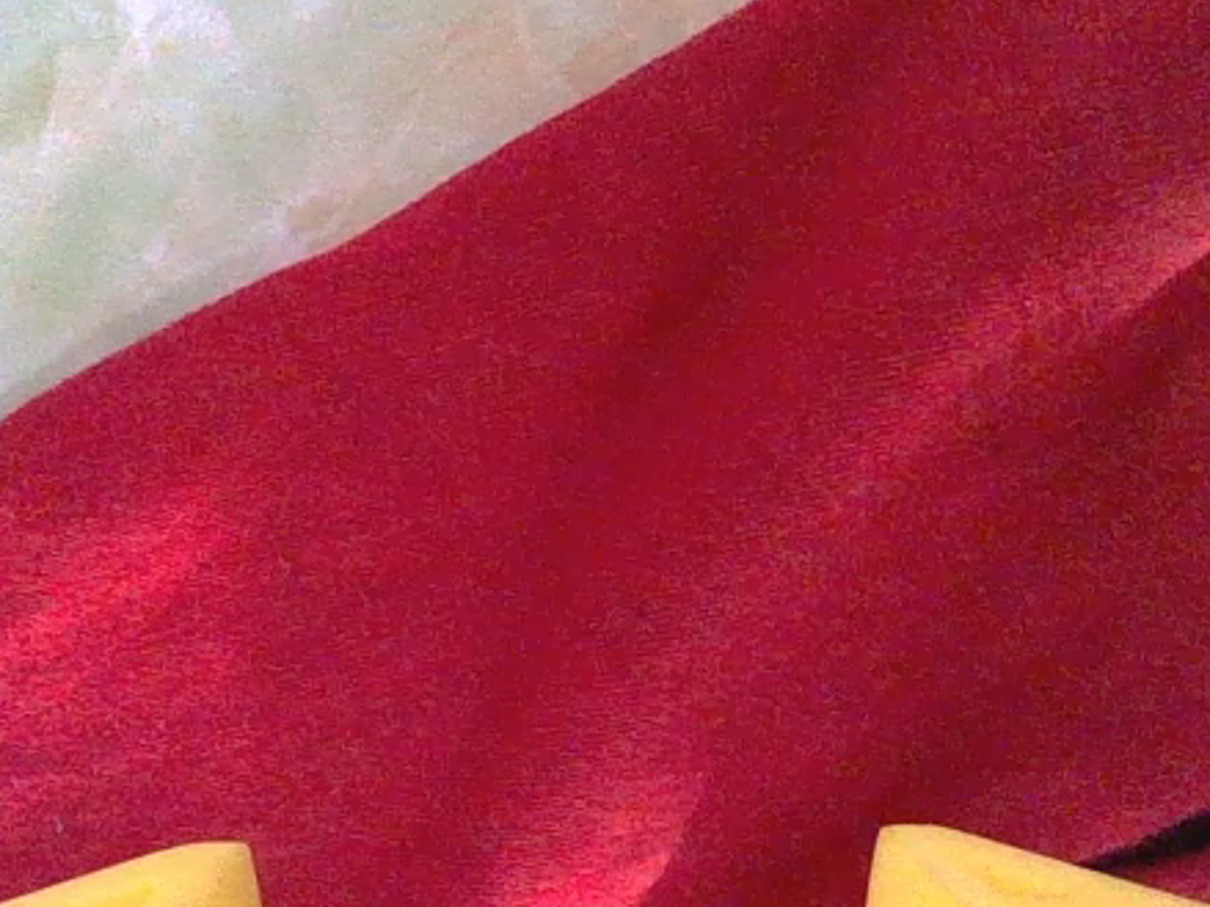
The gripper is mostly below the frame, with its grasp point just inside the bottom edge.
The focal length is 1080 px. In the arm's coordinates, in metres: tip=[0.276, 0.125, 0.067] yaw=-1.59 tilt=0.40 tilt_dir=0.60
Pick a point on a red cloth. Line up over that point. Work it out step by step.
Red cloth: at (833, 442)
Going straight down, the gripper lands at: (648, 707)
Gap right in the picture ≈ 0.023 m
Gap up in the picture ≈ 0.034 m
Picture right, in the arm's axes = (cos(yaw), sin(yaw)) = (cos(-1.59), sin(-1.59)) = (-0.019, -1.000)
Picture up, in the arm's axes = (-sin(yaw), cos(yaw)) = (1.000, -0.019)
Move = gap right · picture right + gap up · picture up = 0.023 · (-0.019, -1.000) + 0.034 · (1.000, -0.019) = (0.034, -0.024) m
New position = tip + move = (0.276, 0.125) + (0.034, -0.024) = (0.310, 0.101) m
Distance to move = √(0.034² + (-0.024)²) = 0.042 m
Already lined up (within 0.02 m)? 0.042 ≥ 0.02, so no
